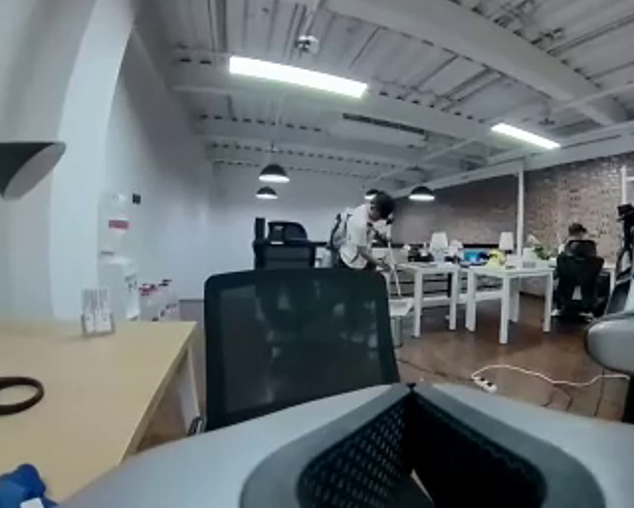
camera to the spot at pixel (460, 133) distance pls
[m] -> 4.052 m.
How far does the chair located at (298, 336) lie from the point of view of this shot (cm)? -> 78.0 cm.
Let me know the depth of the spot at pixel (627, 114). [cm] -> 240.3 cm.
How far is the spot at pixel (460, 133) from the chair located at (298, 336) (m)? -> 4.480 m.
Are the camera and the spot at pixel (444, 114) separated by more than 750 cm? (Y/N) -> N.
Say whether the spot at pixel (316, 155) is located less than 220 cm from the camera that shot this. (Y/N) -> N.
